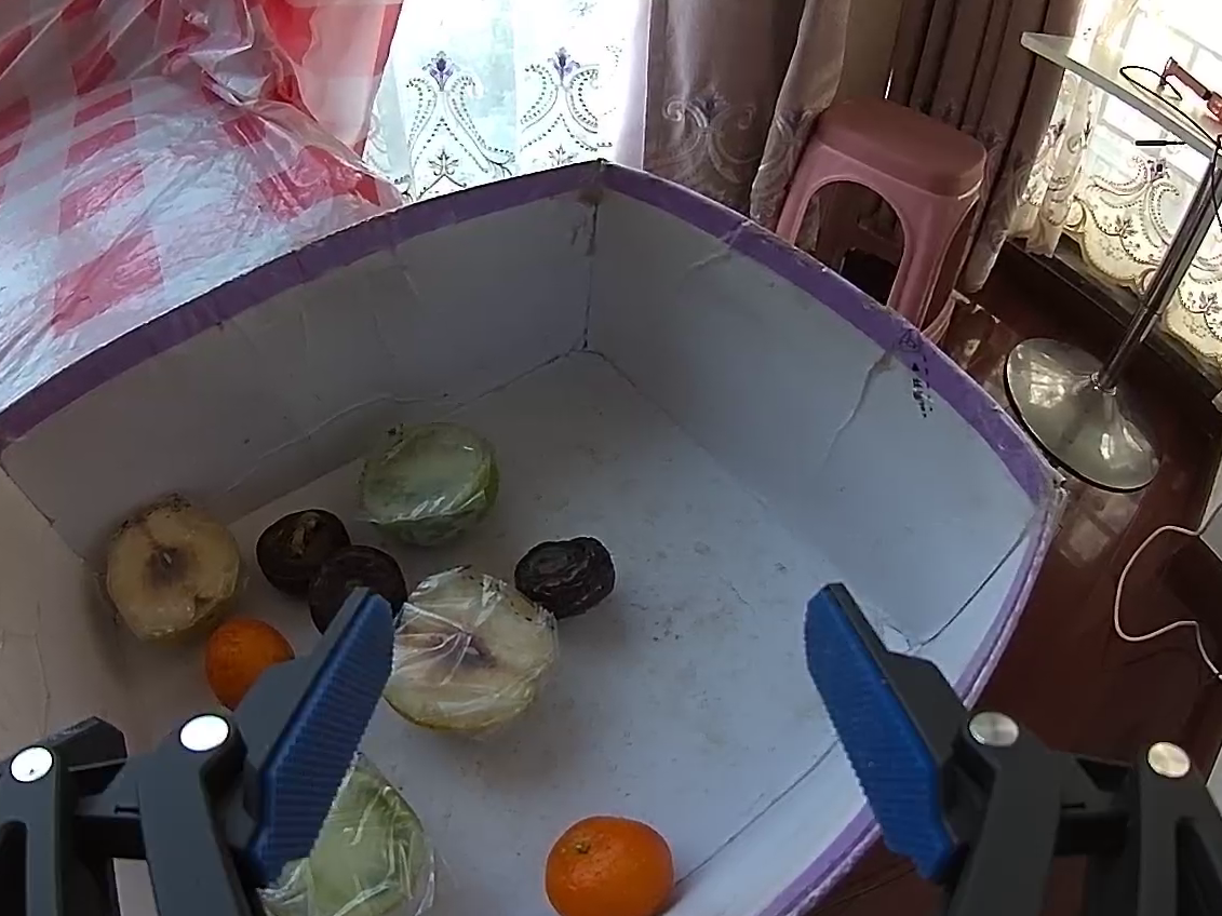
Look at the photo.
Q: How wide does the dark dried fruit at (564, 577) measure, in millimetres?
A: 38 millimetres
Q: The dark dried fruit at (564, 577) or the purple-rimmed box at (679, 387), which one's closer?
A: The dark dried fruit
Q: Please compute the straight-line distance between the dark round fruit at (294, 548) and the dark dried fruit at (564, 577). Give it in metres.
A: 0.112 metres
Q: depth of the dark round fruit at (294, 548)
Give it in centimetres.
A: 24.9 centimetres
